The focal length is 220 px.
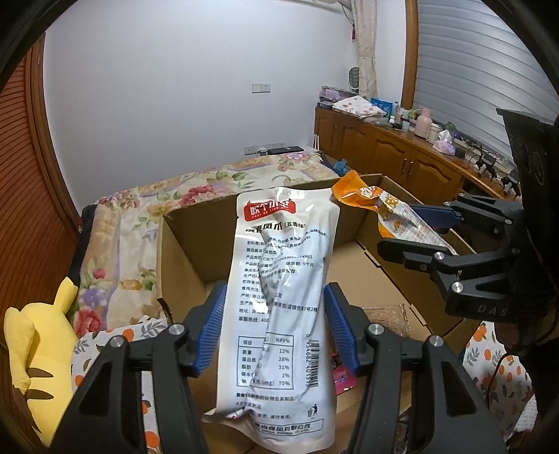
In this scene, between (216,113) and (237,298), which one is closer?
(237,298)

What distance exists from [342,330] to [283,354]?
30mm

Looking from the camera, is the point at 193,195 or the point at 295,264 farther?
the point at 193,195

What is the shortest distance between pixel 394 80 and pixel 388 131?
646 millimetres

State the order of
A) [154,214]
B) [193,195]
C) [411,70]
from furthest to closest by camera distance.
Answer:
[411,70] → [193,195] → [154,214]

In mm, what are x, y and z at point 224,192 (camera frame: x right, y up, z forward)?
(-259, 189, 1007)

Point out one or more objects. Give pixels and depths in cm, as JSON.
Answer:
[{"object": "bed", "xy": [115, 217], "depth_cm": 73.7}, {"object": "white snack pouch", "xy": [279, 297], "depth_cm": 10.1}, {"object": "pink packet", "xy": [341, 378], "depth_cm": 17.8}, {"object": "cardboard box", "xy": [184, 251], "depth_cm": 23.6}]

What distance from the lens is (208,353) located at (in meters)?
0.074

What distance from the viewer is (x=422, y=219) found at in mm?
153

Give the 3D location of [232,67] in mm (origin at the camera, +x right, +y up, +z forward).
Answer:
(-367, 1348, 1351)

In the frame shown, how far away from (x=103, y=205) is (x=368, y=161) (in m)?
1.780

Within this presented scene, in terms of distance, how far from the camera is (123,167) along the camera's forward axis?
1442mm

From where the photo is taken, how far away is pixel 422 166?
109.2 cm

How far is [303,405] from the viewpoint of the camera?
72 millimetres

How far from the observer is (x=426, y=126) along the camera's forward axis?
113.9 cm

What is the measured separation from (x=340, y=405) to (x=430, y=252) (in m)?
0.174

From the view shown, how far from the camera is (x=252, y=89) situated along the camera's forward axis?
155.0 cm

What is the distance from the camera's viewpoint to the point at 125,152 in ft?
4.518
